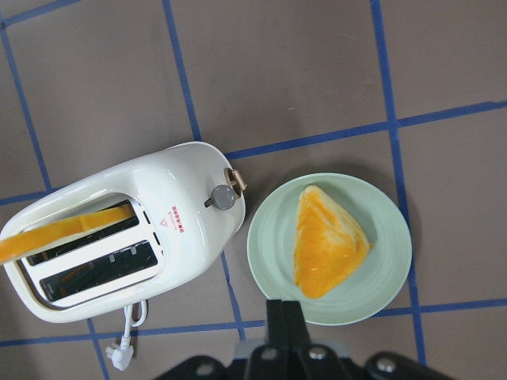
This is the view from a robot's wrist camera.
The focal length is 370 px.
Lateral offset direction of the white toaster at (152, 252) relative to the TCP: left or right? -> left
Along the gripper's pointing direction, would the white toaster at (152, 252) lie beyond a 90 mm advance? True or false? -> true
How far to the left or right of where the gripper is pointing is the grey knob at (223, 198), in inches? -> left by 1.7 in
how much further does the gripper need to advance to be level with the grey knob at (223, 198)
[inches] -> approx. 7.3 in
